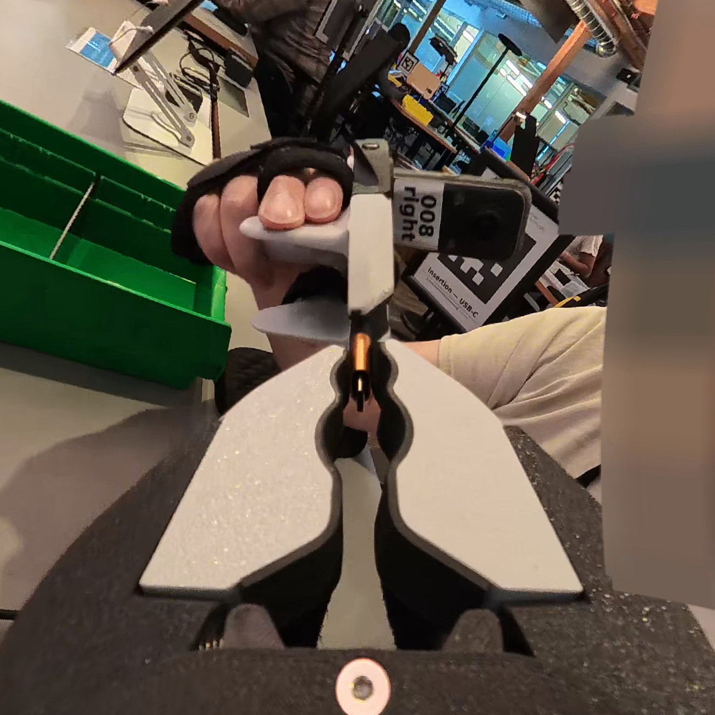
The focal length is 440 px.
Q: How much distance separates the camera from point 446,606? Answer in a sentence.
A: Its depth is about 6.6 cm.
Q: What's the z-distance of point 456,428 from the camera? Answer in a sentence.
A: The camera is 9.3 cm from point 456,428.
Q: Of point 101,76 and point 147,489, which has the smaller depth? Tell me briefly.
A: Point 147,489, it seems.
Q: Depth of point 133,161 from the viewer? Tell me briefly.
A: Somewhere near 77.3 cm.
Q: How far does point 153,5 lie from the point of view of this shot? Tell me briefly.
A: 156.0 cm, roughly.
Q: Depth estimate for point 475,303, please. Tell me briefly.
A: Somewhere near 91.1 cm.
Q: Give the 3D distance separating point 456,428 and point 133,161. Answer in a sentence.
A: It comes to 85.7 cm.
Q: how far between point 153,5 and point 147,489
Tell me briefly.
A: Roughly 200.7 cm.
